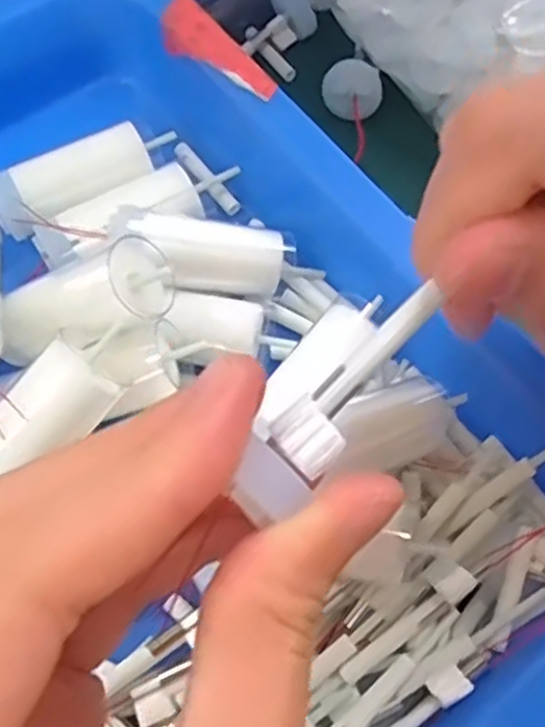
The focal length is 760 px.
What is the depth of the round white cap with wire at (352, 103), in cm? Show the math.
Opposite edges: (354, 57), (359, 162)
True size ≈ 3.8 cm
Apparent size = sqrt((359 - 354)^2 + (162 - 57)^2) = 105 px
Distance from the camera = focal length * true size / apparent size = 760 * 3.8 / 105 = 27.5 cm
